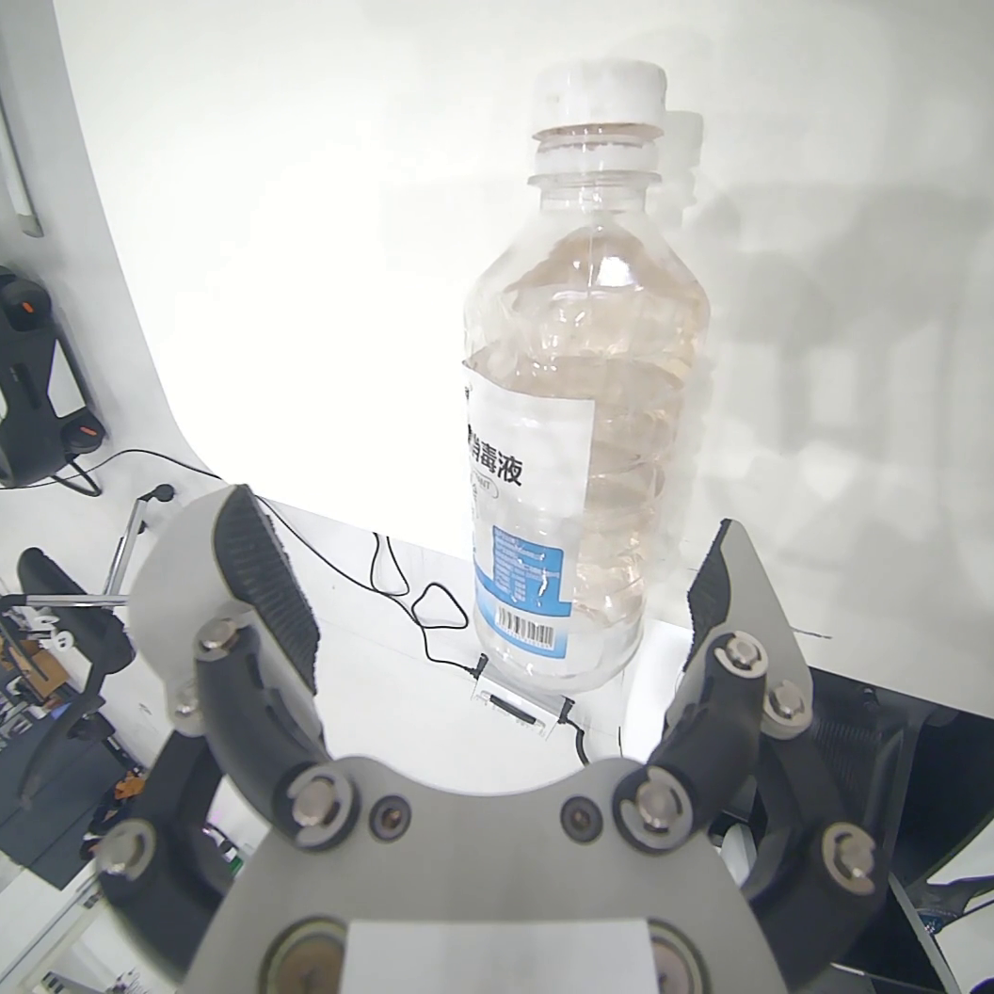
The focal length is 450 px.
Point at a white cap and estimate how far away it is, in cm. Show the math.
Location: (601, 91)
Endpoints: (597, 60), (600, 124)
Apparent size = sqrt((600 - 597)^2 + (124 - 60)^2) = 64 px
Real size: about 1.1 cm
Depth = focal length * real size / apparent size = 450 * 1.1 / 64 = 7.7 cm
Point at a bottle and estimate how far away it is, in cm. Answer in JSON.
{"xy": [584, 326], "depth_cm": 9.7}
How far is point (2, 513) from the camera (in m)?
2.313
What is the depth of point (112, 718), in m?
4.017
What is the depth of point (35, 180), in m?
1.067
